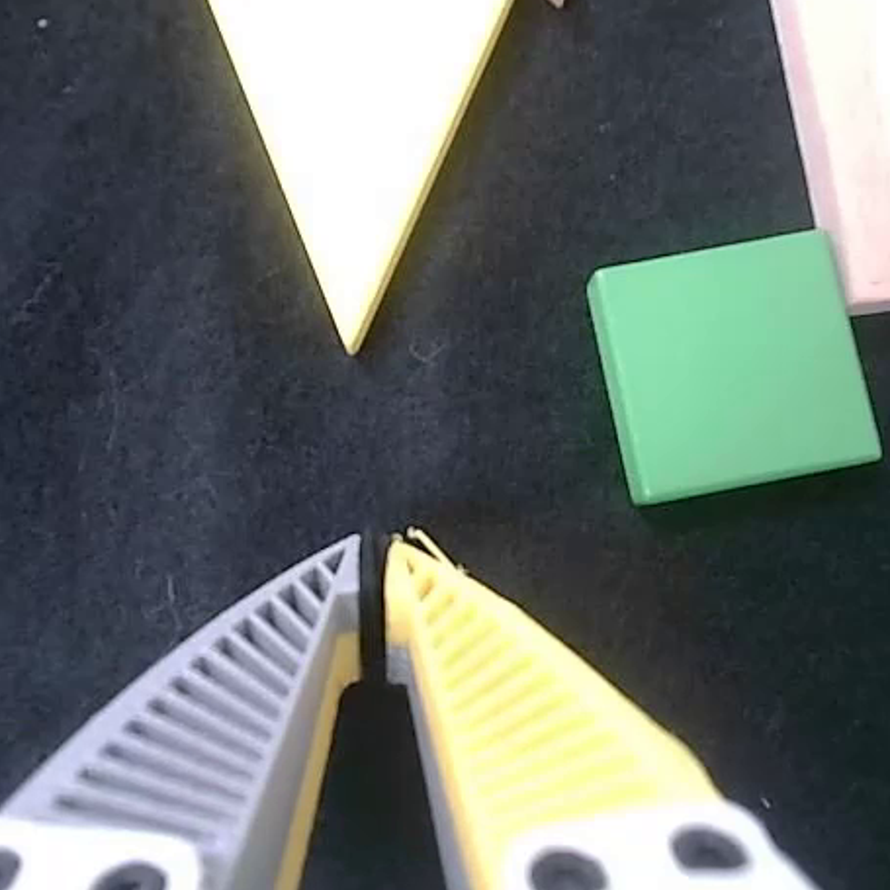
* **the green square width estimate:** 3 centimetres
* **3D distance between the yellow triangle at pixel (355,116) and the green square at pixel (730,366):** 7 centimetres
